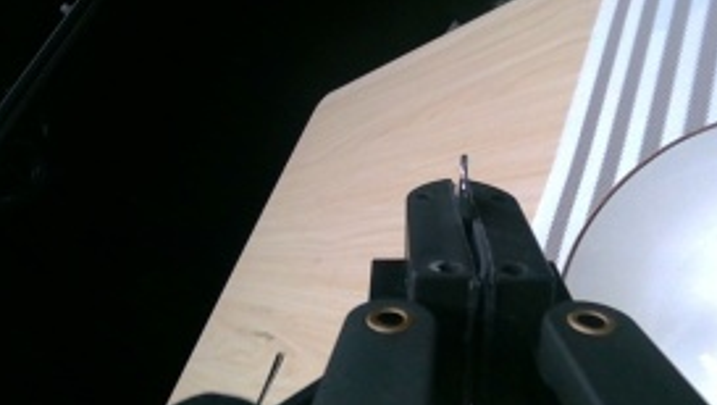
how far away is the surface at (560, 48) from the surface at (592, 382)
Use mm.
383 millimetres
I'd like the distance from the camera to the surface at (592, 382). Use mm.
61 millimetres
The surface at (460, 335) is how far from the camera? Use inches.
3.3 inches
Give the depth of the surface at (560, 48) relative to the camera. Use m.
0.400 metres
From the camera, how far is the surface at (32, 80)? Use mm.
1129 millimetres
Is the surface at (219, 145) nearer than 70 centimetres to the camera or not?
No
